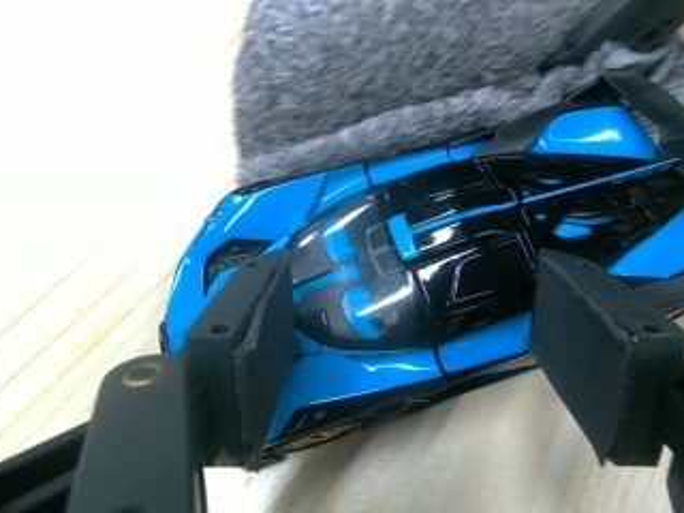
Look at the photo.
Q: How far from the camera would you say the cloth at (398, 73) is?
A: 0.128 m
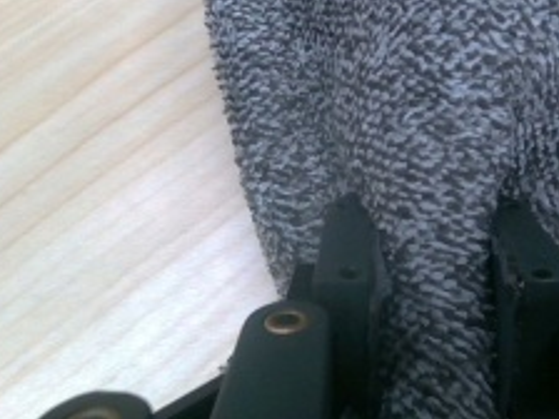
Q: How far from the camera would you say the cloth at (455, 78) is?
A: 0.081 m
